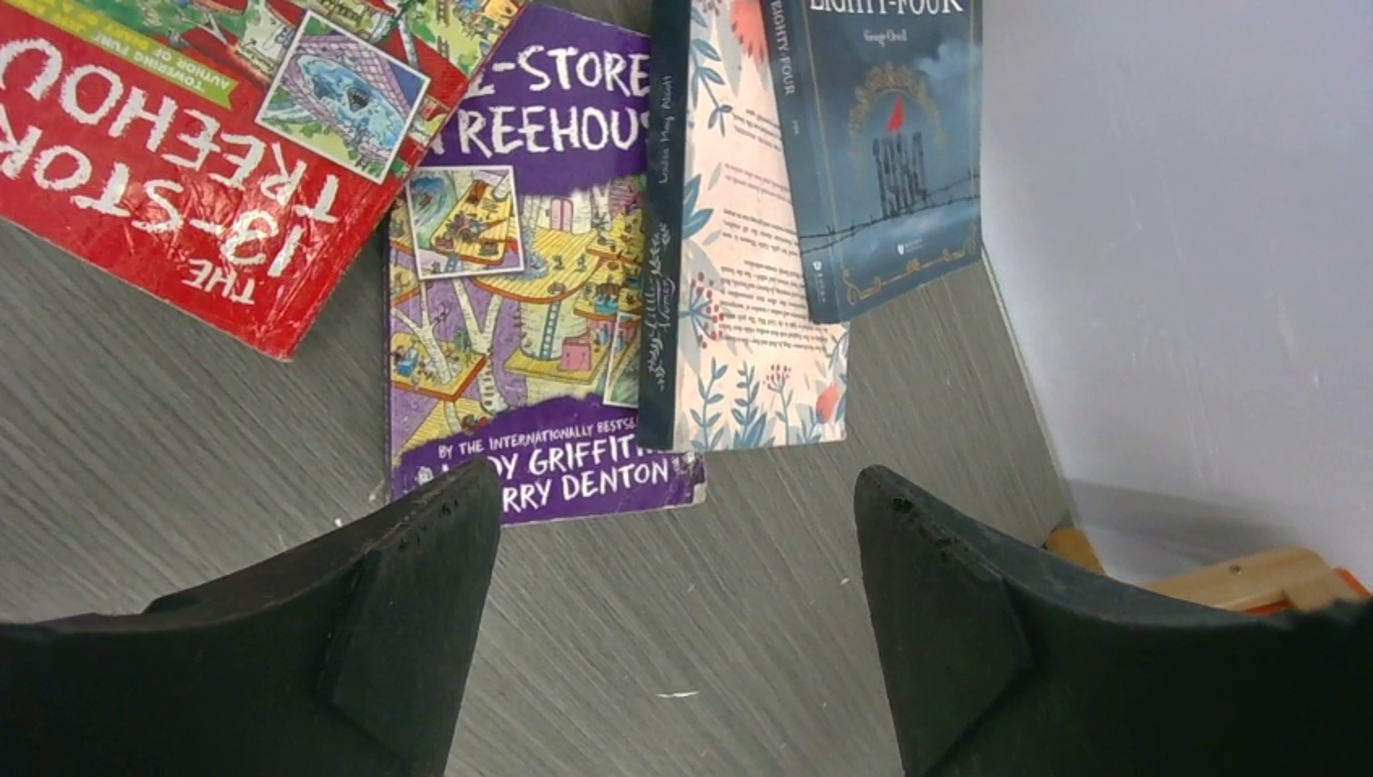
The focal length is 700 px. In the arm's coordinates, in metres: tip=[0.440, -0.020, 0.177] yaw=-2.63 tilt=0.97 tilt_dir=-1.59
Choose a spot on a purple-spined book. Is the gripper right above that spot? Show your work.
Purple-spined book: at (517, 217)
Where the gripper would land: (459, 417)
Offset right in the picture: about 0.022 m
Offset up in the picture: about 0.075 m
Picture right, in the arm's axes = (cos(yaw), sin(yaw)) = (cos(-2.63), sin(-2.63)) = (-0.872, -0.490)
Picture up, in the arm's axes = (-sin(yaw), cos(yaw)) = (0.490, -0.872)
Move = offset right * picture right + offset up * picture up = 0.022 * (-0.872, -0.490) + 0.075 * (0.490, -0.872) = (0.018, -0.076) m
New position = tip + move = (0.440, -0.020) + (0.018, -0.076) = (0.458, -0.096) m
Length of the move = sqrt(0.018^2 + (-0.076)^2) = 0.078 m
Lined up (within 0.02 m)? 0.078 >= 0.02, so no
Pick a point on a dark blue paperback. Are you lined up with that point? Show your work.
Dark blue paperback: at (875, 57)
Where the gripper would land: (459, 417)
Offset right in the picture: about 0.188 m
Offset up in the picture: about 0.162 m
Picture right, in the arm's axes = (cos(yaw), sin(yaw)) = (cos(-2.63), sin(-2.63)) = (-0.872, -0.490)
Picture up, in the arm's axes = (-sin(yaw), cos(yaw)) = (0.490, -0.872)
Move = offset right * picture right + offset up * picture up = 0.188 * (-0.872, -0.490) + 0.162 * (0.490, -0.872) = (-0.085, -0.233) m
New position = tip + move = (0.440, -0.020) + (-0.085, -0.233) = (0.355, -0.253) m
Length of the move = sqrt((-0.085)^2 + (-0.233)^2) = 0.248 m
Lined up (within 0.02 m)? 0.248 >= 0.02, so no
